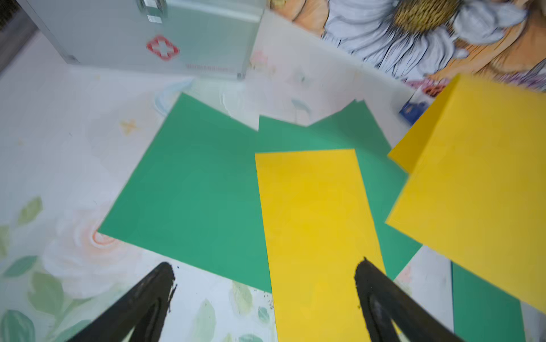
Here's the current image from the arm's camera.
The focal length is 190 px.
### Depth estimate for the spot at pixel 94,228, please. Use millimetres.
225 mm

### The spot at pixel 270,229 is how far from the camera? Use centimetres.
28.9 cm

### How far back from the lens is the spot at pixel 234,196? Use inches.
11.2 in

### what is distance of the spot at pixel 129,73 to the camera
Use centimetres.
28.5 cm

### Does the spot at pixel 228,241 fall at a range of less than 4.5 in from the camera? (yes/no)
no

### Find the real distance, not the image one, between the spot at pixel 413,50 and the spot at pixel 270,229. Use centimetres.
49.2 cm

